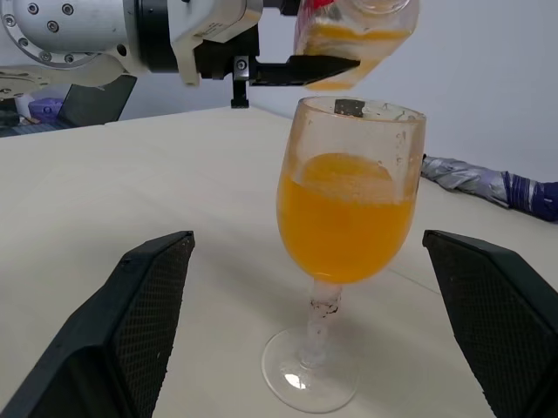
(1) Tell me if the surface at column 193, row 339 is farther away than the surface at column 88, row 45. Yes or no?
Solution: Yes.
(2) Depth reading at the surface at column 493, row 182? A rough figure will do. Don't use digits.
Solution: Fifty centimetres.
(3) I'm trying to tell which is farther from the camera, the surface at column 255, row 82 or the surface at column 446, row 276.
Solution: The surface at column 255, row 82.
(4) how far apart the surface at column 446, row 276 and the surface at column 359, row 318
A rough figure will do. Don't use digits.
Solution: Twenty centimetres.
(5) What's the camera depth reading for the surface at column 261, row 300? A rough figure will do. Don't use digits.
Solution: Twenty-nine centimetres.
(6) How much distance separates the camera from the surface at column 359, row 318? A rough figure will do. Don't use digits.
Solution: Twenty-eight centimetres.
(7) How much distance lies between the surface at column 255, row 82 and the surface at column 88, row 45, point to point? A rough figure will do. Don't use digits.
Solution: Ten centimetres.
(8) What's the as-the-crow-flies distance from the surface at column 193, row 339 to the surface at column 261, row 300? A rough figure will do. Don't use digits.
Solution: Six centimetres.
